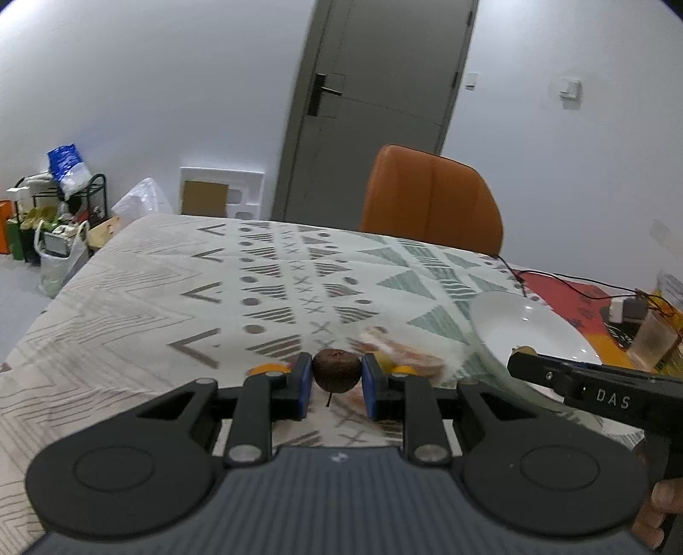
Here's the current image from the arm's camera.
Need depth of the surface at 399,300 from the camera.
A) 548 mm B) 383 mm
B)
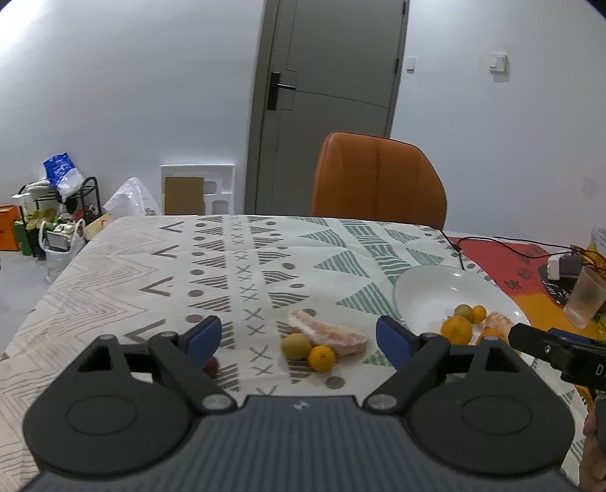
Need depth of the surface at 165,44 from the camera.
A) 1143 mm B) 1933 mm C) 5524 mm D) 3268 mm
A)
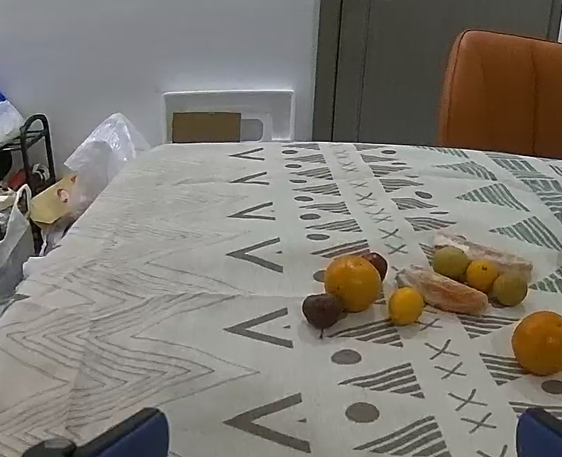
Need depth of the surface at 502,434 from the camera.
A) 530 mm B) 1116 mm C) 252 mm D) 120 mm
C)
